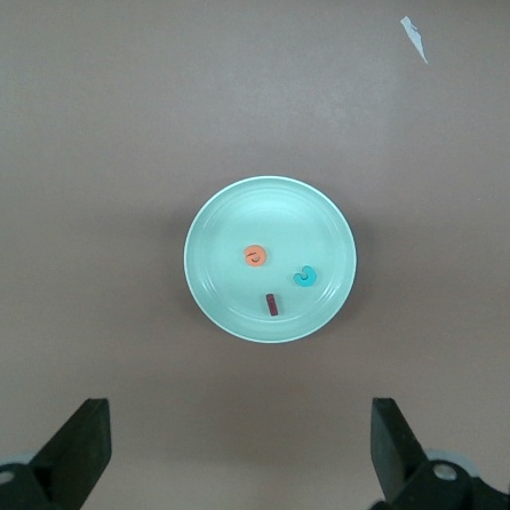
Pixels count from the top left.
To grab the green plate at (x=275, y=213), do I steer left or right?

right

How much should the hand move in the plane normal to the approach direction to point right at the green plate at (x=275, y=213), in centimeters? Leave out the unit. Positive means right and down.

1.6, -6.3

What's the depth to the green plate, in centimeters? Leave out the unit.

51.8

